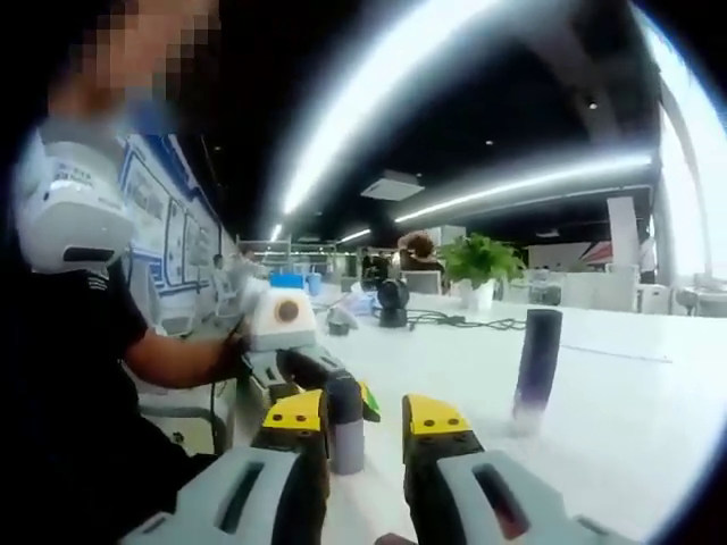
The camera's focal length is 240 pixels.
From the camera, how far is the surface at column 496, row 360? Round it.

38 centimeters

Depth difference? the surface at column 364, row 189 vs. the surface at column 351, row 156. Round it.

98 centimeters

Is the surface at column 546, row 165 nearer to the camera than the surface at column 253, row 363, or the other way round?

The surface at column 253, row 363

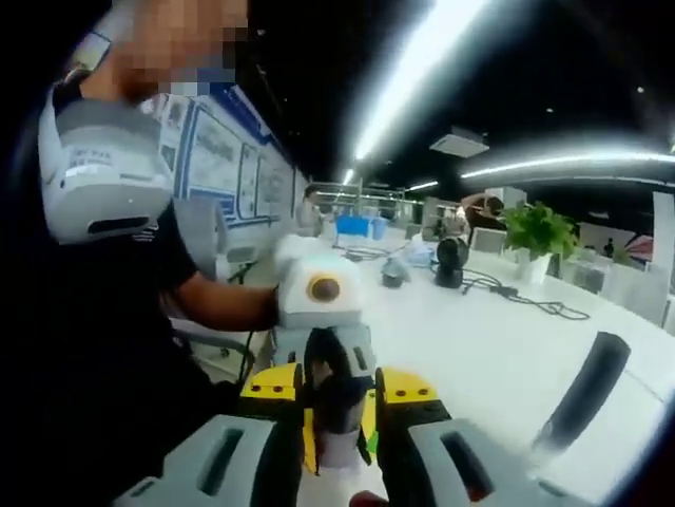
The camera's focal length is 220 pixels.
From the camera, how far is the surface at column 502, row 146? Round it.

292 centimeters

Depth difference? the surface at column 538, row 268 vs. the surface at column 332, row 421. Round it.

55 centimeters

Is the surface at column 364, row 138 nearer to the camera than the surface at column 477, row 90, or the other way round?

The surface at column 477, row 90

